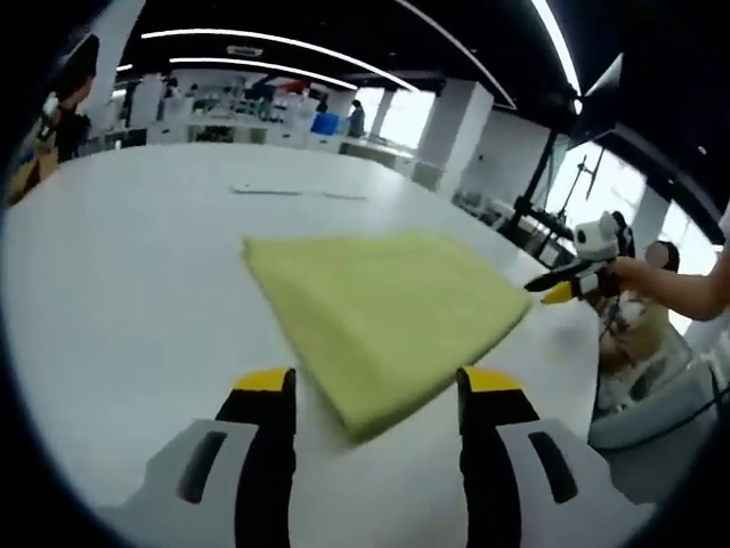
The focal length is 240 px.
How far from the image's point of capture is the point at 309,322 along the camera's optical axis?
0.177 meters

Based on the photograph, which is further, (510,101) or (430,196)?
(510,101)

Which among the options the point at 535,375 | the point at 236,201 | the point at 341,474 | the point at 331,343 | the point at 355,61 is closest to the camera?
the point at 341,474

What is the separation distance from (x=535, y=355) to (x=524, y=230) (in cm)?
204.3

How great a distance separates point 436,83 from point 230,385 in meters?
5.969

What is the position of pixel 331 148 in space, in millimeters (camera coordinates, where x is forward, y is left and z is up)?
(2263, 452, 1230)

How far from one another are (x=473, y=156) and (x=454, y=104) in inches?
50.47

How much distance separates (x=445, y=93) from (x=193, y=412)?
5.098 metres

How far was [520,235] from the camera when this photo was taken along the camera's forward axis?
1.895 metres

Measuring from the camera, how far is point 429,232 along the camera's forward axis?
0.463m

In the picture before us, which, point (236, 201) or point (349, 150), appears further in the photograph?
point (349, 150)

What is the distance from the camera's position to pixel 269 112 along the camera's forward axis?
4140mm

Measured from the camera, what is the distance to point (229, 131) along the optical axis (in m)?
3.445

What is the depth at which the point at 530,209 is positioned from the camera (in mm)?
769

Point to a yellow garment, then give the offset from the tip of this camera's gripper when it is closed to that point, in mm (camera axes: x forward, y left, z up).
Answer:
[388,308], offset (100, -15, 13)

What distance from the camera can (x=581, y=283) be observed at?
10.94 inches

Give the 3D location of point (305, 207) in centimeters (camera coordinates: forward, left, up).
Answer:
(38.1, 11.6, 10.1)

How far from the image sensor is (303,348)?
157mm

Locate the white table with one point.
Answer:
(126,274)
